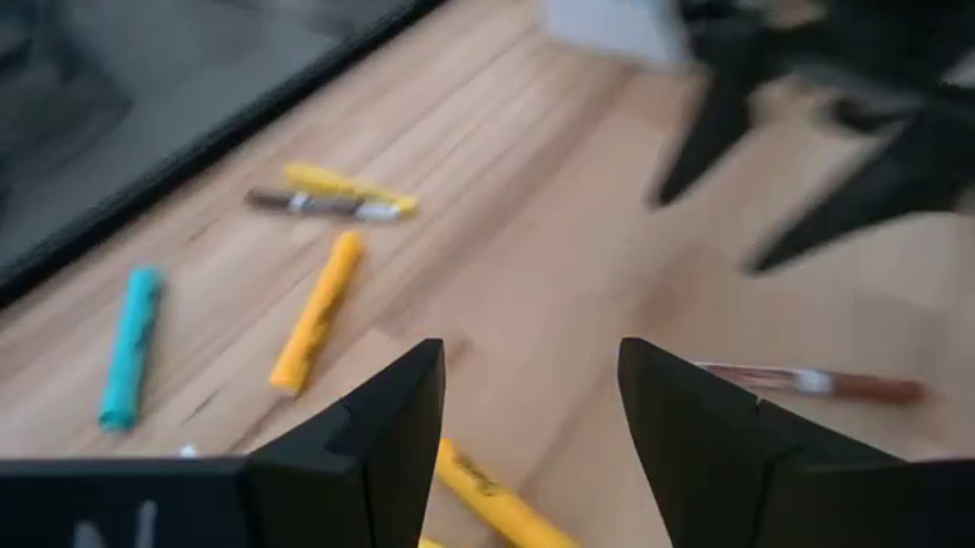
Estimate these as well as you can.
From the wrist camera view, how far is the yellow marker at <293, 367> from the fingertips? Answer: 22.2 centimetres away.
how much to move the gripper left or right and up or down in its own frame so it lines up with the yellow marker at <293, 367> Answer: Move the gripper 12.7 centimetres left and 9.2 centimetres down.
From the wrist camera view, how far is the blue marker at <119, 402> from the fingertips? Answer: 29.9 centimetres away.
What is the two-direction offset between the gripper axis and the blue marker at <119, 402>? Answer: In the gripper frame, pointing the fingers straight at the blue marker at <119, 402> calls for a shift of 23.2 centimetres left and 11.3 centimetres down.
